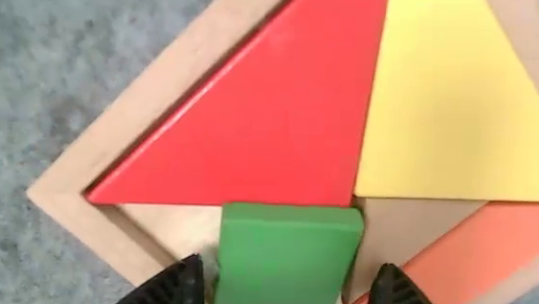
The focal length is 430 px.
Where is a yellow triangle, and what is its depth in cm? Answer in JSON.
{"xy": [443, 105], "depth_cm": 10.8}
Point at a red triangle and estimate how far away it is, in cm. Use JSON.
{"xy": [280, 115], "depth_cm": 10.7}
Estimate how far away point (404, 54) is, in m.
0.103
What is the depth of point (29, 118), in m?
0.113
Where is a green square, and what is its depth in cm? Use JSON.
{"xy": [288, 256], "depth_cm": 11.7}
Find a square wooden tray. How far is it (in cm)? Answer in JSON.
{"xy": [108, 236], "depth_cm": 11.9}
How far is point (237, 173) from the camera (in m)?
0.112
